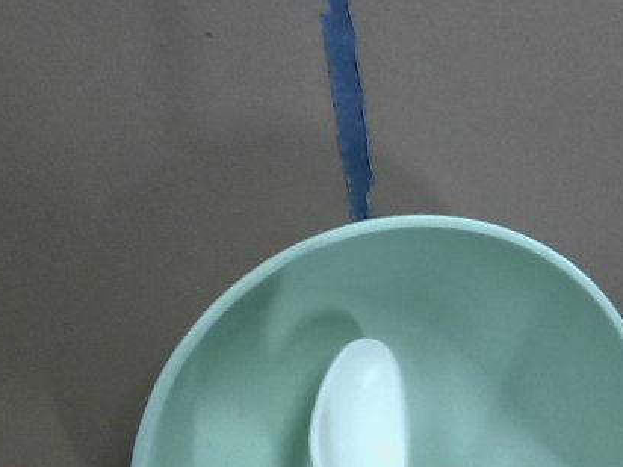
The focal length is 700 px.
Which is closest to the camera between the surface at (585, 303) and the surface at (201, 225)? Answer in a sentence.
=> The surface at (585, 303) is nearer the lens.
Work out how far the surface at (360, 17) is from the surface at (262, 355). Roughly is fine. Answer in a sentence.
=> It comes to 104 mm.
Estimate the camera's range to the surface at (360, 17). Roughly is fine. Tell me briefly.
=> Depth: 211 mm.
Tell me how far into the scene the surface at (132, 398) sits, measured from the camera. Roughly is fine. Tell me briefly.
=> Estimated at 217 mm.
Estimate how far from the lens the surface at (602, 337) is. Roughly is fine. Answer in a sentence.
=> Its depth is about 190 mm.
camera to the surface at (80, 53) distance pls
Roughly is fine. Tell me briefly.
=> Close to 203 mm.
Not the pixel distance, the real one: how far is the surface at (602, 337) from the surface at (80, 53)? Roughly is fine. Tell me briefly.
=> Roughly 165 mm.
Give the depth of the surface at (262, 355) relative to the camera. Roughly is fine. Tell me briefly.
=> 202 mm.
